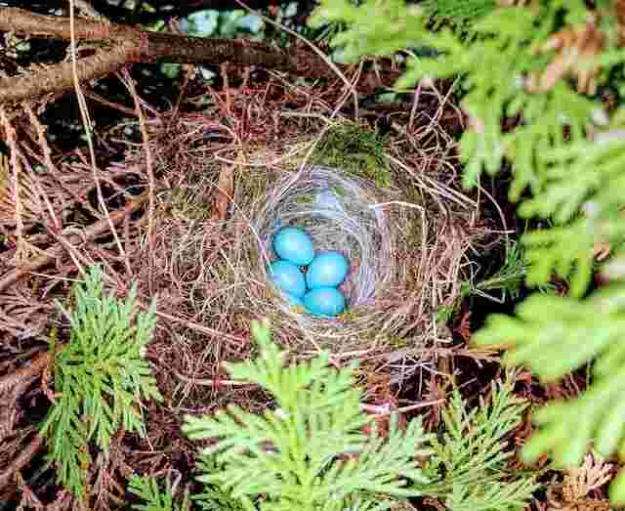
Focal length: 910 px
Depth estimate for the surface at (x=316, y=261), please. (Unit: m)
0.405 m.
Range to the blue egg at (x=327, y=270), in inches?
15.8 in.
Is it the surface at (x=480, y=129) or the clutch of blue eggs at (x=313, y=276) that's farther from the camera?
The clutch of blue eggs at (x=313, y=276).
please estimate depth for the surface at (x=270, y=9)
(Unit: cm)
36.4 cm.
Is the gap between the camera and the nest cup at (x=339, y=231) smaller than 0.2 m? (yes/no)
No.
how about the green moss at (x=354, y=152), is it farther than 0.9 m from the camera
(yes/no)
No.
